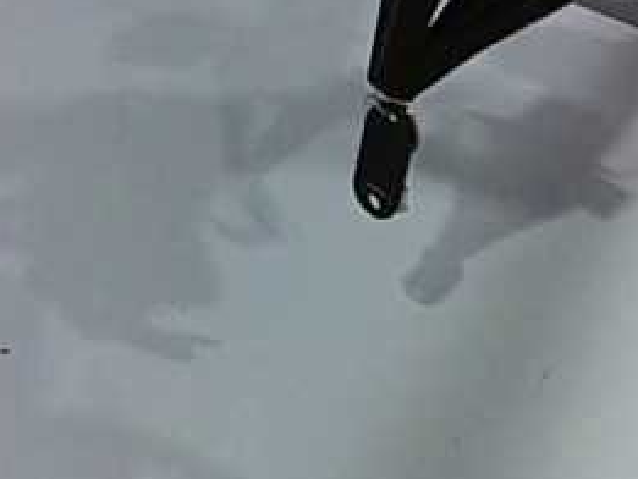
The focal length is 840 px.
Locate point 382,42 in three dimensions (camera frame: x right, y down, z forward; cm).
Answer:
(2.1, -6.6, 27.4)

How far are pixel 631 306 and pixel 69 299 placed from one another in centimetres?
29.9

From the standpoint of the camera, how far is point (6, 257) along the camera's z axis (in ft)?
1.41

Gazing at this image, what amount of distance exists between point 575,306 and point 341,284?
0.414ft

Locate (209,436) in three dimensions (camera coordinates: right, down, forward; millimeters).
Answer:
(-49, 86, 363)

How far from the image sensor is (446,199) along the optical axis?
1.597 feet

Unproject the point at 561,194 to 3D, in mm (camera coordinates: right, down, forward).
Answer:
(148, -28, 500)

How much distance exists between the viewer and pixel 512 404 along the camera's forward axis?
38.6 cm

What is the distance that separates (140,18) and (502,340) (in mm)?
373

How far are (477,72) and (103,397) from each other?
36.1cm

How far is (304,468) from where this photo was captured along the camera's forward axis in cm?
35.6

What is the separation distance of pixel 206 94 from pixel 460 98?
172mm

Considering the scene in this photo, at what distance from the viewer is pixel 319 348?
0.40 metres

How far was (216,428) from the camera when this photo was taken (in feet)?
1.20

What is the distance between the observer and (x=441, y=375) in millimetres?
396

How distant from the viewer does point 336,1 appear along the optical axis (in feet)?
2.13

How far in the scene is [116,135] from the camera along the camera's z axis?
50.8cm

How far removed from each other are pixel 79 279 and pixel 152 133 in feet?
0.41

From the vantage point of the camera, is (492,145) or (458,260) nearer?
(458,260)
